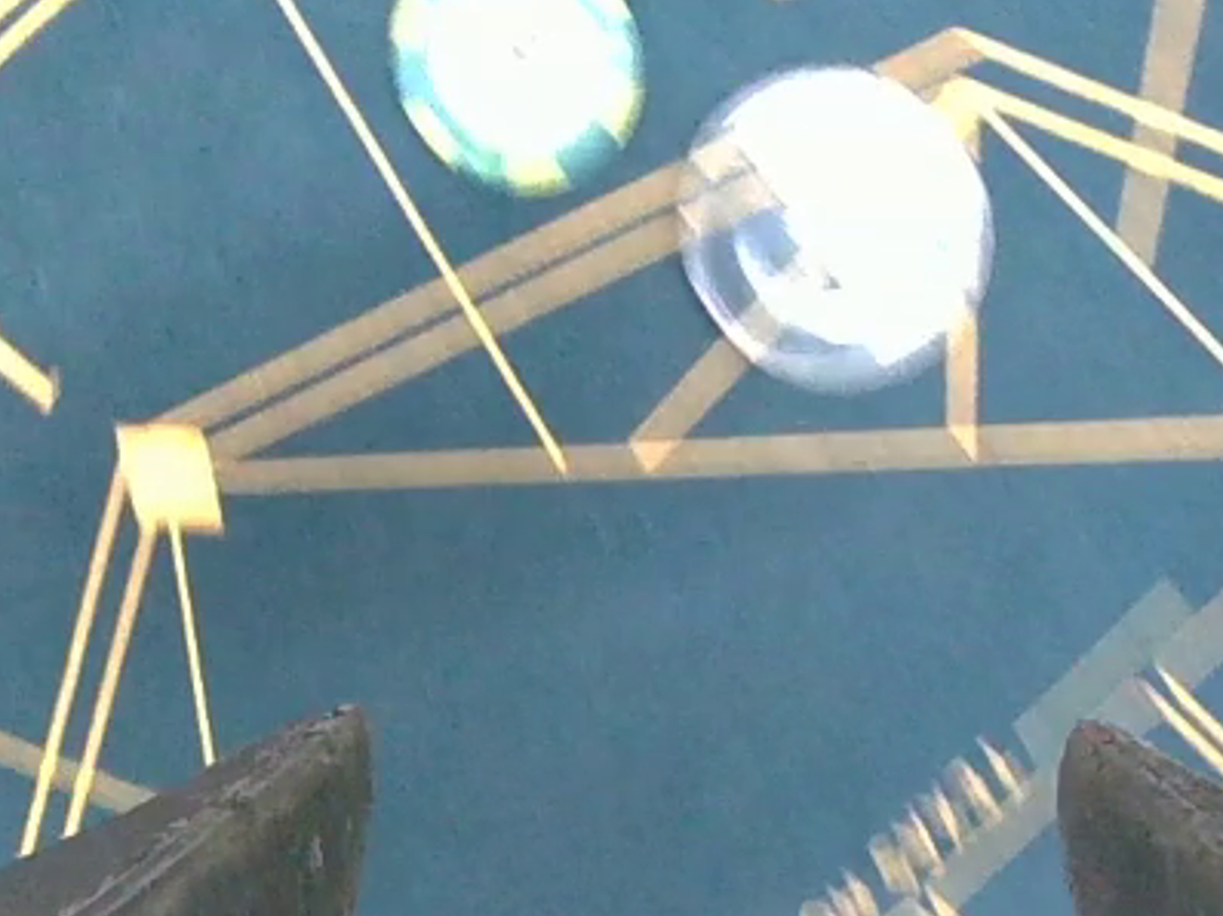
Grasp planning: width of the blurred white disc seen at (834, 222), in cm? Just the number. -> 5
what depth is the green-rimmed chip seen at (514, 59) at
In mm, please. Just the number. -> 218
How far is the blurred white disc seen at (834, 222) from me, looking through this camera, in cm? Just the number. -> 22
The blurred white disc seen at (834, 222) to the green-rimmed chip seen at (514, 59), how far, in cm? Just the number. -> 6
